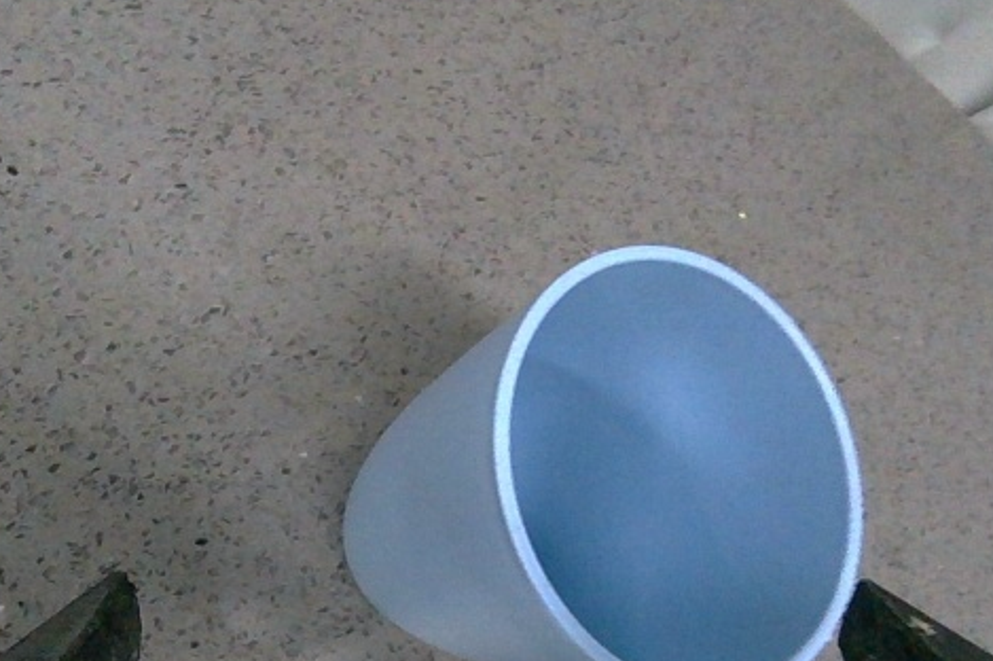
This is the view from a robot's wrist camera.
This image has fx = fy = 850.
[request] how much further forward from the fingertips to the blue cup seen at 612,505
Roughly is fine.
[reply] About 9cm.
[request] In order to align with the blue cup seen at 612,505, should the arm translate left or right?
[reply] Right.
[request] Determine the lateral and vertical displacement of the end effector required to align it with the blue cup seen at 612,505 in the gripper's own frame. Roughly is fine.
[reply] Right: 4cm and down: 5cm.
